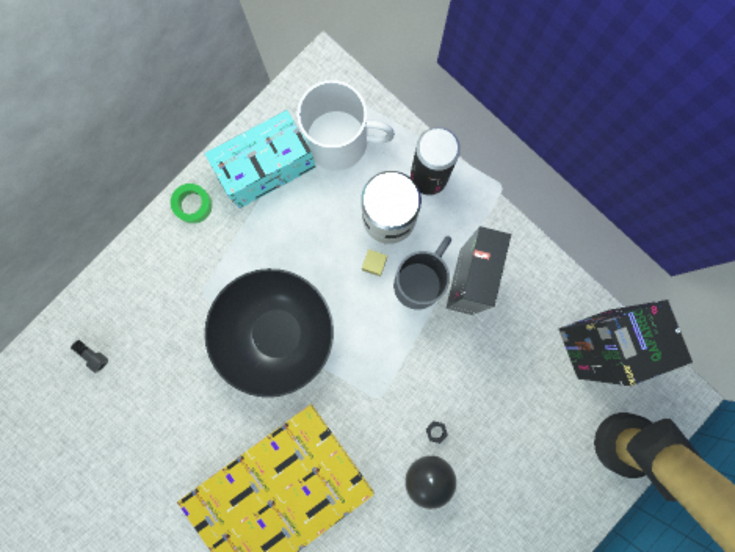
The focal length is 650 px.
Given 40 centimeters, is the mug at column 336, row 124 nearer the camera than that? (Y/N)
N
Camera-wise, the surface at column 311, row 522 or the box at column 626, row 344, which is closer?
box at column 626, row 344
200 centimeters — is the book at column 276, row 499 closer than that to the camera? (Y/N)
Y
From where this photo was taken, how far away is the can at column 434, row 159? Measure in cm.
77.1
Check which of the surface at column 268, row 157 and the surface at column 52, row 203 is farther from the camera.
surface at column 52, row 203
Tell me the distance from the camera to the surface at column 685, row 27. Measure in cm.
90.1
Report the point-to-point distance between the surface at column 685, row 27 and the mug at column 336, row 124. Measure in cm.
50.8
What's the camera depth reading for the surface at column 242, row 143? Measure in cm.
83.8
